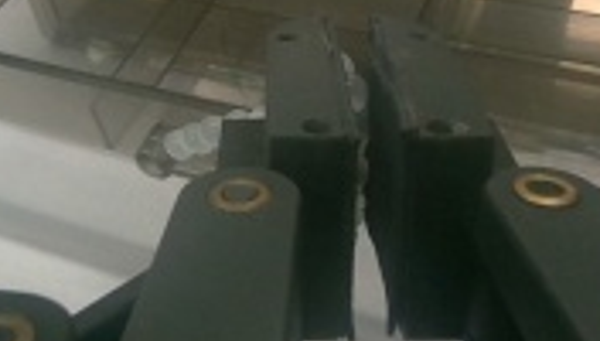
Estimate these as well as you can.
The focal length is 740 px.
1. I want to know how far pixel 69,291 is from the camera. [metres] Digits only.
0.215
2. Between pixel 66,254 and pixel 564,189, how far is it in metres? Digits only.
0.179
3. From the camera, how far is pixel 56,76 in metres? Digits only.
0.182
